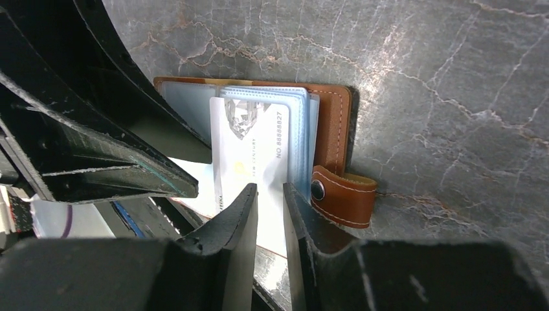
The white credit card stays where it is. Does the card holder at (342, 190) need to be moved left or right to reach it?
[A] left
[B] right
[A] left
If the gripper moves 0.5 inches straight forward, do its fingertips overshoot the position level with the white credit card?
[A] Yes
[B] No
[B] No
